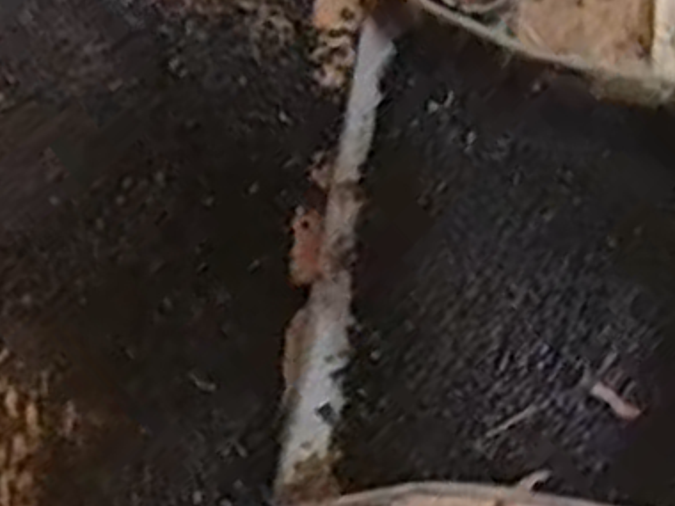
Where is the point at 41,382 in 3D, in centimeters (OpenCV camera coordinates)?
(-15.2, 6.7, 66.8)

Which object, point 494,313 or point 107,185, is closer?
point 494,313

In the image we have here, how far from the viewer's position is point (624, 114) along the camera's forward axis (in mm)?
612

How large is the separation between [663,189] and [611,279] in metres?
0.05

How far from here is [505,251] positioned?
608 millimetres

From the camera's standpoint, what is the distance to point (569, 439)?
583 mm

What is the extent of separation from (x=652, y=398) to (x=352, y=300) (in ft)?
0.49

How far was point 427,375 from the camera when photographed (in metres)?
0.60

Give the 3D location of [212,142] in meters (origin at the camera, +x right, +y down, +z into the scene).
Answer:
(-0.068, -0.060, 0.694)

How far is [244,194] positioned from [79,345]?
0.12 m

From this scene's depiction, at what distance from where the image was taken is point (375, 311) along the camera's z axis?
2.000ft

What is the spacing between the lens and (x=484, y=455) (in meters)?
0.59

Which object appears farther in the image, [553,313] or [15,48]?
[15,48]

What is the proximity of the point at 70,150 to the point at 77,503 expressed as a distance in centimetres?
18.8

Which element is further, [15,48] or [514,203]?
[15,48]

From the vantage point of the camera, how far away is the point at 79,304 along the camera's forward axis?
67.8cm

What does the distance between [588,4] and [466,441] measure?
269 millimetres

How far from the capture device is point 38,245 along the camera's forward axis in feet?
2.25

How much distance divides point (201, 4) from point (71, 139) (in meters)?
0.11

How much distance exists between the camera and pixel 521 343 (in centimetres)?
59.5

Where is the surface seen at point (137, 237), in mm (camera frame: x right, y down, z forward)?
(-106, -9, 685)
